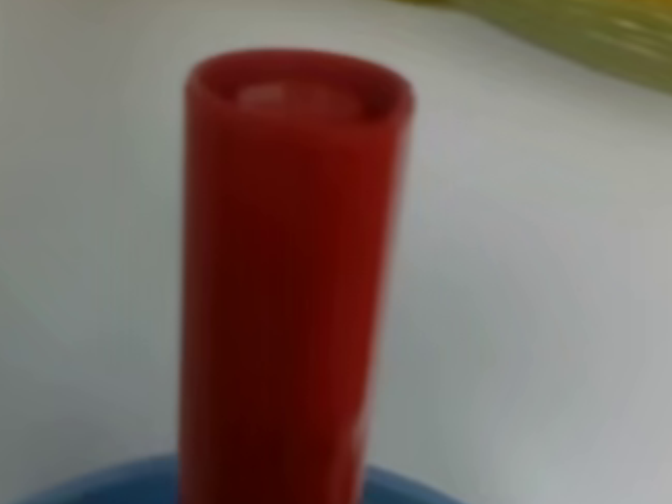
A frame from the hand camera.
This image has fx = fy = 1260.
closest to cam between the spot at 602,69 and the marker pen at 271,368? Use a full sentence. Weighing the spot at 602,69 against the marker pen at 271,368 for camera distance, the nearer is the marker pen at 271,368.
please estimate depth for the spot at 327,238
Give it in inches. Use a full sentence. The range from the camera to the spot at 327,238 is 3.3 inches.
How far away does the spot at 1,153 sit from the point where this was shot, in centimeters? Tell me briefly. The spot at 1,153 sits 21.5 centimeters from the camera.
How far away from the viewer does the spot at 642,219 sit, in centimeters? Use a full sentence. The range from the camera to the spot at 642,219 is 24.0 centimeters.
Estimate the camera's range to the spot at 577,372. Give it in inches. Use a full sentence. In camera coordinates, the spot at 577,372 has a depth of 9.0 inches.
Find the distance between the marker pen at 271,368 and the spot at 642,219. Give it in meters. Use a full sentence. The Euclidean distance from the marker pen at 271,368 to the spot at 642,219 measures 0.165 meters.
